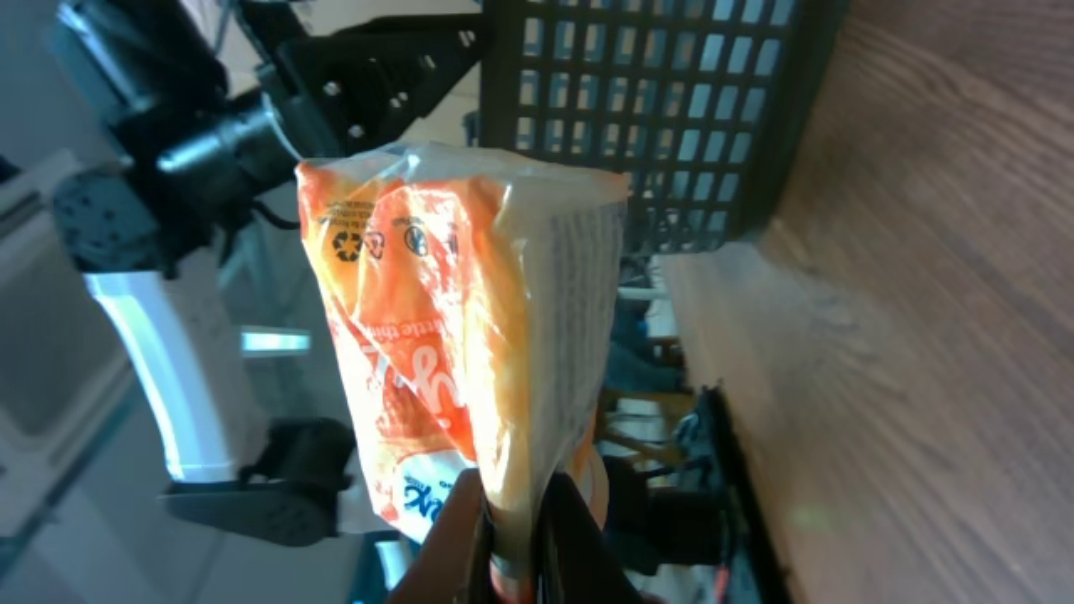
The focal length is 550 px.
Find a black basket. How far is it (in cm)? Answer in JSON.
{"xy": [646, 89], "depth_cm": 42.5}
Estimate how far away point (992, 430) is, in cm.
26.3
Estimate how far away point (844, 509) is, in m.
0.369
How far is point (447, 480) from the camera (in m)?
0.093
